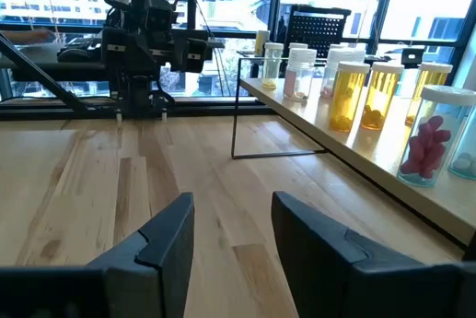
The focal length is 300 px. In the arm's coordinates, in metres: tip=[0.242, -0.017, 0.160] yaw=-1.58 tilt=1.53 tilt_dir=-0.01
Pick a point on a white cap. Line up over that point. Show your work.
White cap: pixel (439, 93)
Spot straight below the gripper: below the picture
Error right in the picture: about 0.121 m
Error up in the picture: about 0.077 m
Picture right, in the arm's axes = (cos(yaw), sin(yaw)) = (cos(-1.58), sin(-1.58)) = (-0.009, -1.000)
Picture up, in the arm's axes = (-sin(yaw), cos(yaw)) = (1.000, -0.009)
Move = error right * picture right + error up * picture up = 0.121 * (-0.009, -1.000) + 0.077 * (1.000, -0.009) = (0.076, -0.122) m
Goal = tip + move = (0.242, -0.017) + (0.076, -0.122) = (0.318, -0.139) m
Distance to move = sqrt(0.076^2 + (-0.122)^2) = 0.144 m
Lined up before the move (within 0.02 m)? 0.144 >= 0.02, so no
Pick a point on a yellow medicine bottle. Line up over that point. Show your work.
Yellow medicine bottle: pixel (435, 72)
Spot straight below the gripper: below the picture
Error right in the picture: about 0.210 m
Error up in the picture: about 0.203 m
Picture right, in the arm's axes = (cos(yaw), sin(yaw)) = (cos(-1.58), sin(-1.58)) = (-0.009, -1.000)
Picture up, in the arm's axes = (-sin(yaw), cos(yaw)) = (1.000, -0.009)
Move = error right * picture right + error up * picture up = 0.210 * (-0.009, -1.000) + 0.203 * (1.000, -0.009) = (0.201, -0.212) m
Goal = tip + move = (0.242, -0.017) + (0.201, -0.212) = (0.443, -0.229) m
Distance to move = sqrt(0.201^2 + (-0.212)^2) = 0.292 m
Lined up before the move (within 0.02 m)? 0.292 >= 0.02, so no
